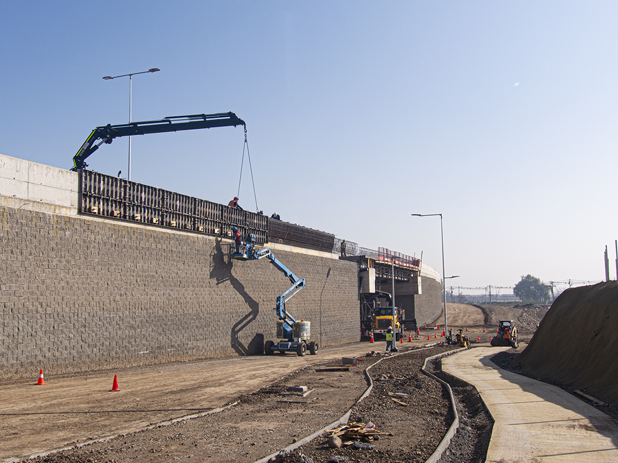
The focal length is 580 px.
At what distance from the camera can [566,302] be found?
109 ft

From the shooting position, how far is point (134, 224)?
2902 cm

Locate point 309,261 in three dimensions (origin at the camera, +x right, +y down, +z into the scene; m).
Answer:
(-0.05, 2.48, 48.33)

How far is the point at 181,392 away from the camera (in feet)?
63.4

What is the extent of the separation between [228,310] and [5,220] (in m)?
17.0

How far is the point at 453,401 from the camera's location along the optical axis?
17.6m

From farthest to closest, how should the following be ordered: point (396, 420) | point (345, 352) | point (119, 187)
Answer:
point (345, 352) → point (119, 187) → point (396, 420)

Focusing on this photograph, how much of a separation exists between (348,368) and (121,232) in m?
12.7

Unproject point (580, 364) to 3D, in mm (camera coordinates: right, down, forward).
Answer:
(10648, 5245, 23550)

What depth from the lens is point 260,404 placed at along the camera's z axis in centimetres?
1692

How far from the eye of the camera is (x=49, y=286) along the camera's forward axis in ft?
77.4

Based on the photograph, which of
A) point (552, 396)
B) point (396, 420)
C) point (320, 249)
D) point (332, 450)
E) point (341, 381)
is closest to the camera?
point (332, 450)

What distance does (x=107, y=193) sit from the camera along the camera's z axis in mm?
27607

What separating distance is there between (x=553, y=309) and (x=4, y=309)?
28.8m

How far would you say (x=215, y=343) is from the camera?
35.2 meters

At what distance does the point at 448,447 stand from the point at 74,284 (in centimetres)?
1844

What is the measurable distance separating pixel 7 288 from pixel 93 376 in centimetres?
510

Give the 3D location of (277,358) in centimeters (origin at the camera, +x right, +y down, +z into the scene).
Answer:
(-195, 765, 3510)

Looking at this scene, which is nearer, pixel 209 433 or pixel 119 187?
pixel 209 433

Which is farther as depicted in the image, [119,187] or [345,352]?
[345,352]

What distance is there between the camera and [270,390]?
19568 mm

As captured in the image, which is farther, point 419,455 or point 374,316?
point 374,316

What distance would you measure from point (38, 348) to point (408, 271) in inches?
2353
